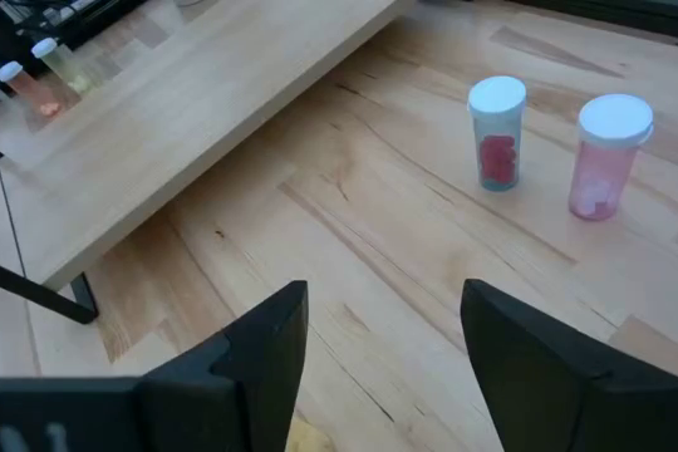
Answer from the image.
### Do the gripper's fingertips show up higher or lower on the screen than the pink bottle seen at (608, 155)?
lower

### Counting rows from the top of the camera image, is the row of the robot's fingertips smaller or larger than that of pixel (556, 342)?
smaller

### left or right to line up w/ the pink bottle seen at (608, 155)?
right

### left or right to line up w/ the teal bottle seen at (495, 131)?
right

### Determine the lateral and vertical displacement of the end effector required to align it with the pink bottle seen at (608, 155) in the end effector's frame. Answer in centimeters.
right: 10.0 cm, up: 2.3 cm

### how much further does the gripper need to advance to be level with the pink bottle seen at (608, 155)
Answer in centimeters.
7.8 cm

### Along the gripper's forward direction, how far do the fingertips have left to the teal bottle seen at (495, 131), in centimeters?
11.1 cm

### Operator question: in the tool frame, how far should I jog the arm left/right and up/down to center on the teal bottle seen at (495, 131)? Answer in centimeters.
right: 6.1 cm, up: 2.9 cm

